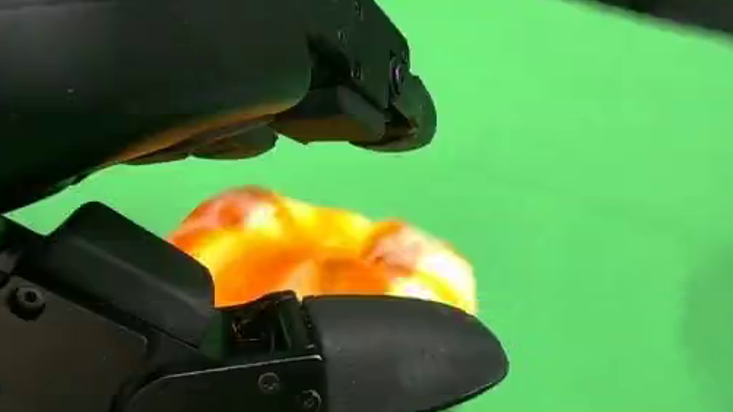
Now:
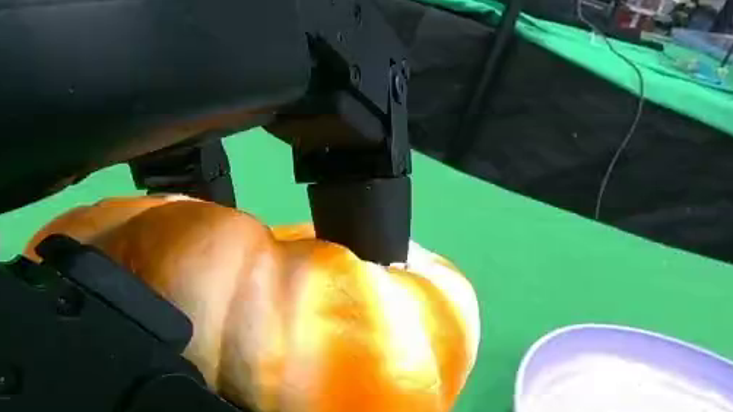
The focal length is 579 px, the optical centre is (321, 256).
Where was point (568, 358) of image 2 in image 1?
out of view
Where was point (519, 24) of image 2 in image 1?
out of view
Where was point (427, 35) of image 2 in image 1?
out of view
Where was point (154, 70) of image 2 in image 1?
on the gripper
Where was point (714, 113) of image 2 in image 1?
out of view
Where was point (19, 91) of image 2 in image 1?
on the gripper
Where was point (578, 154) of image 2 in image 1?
out of view
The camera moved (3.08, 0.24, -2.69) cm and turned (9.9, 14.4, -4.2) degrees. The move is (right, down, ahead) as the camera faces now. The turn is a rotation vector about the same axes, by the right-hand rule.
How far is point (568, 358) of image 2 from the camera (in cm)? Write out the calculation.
Match in image 1: out of view, so can't triangulate
Estimated depth ≈ 28.9 cm
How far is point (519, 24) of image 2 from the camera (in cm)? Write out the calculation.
Match in image 1: out of view, so can't triangulate
Estimated depth ≈ 93.1 cm
